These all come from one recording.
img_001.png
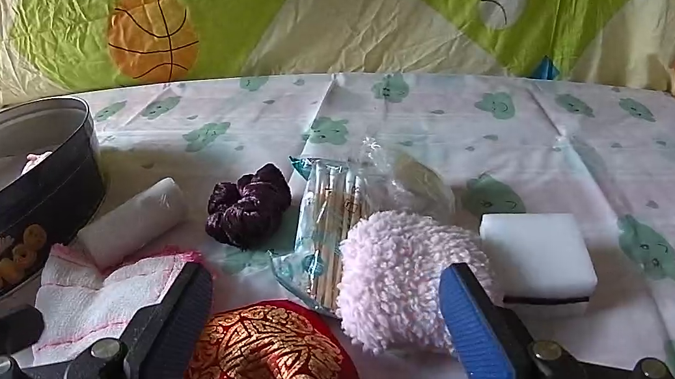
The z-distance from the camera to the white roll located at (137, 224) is 235 mm.
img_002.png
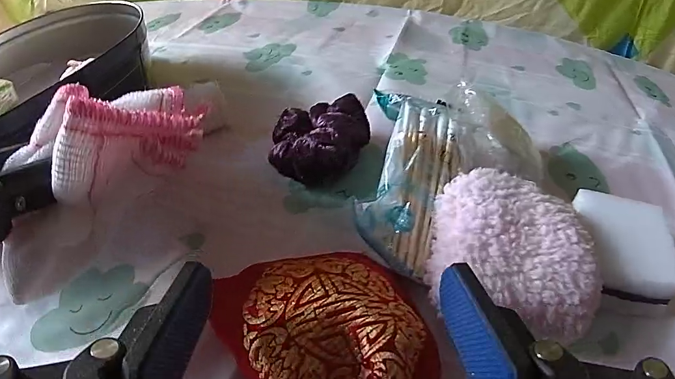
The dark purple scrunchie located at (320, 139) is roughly 57 mm across.
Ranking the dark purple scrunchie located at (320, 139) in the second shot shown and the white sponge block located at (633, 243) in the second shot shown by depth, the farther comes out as the dark purple scrunchie.
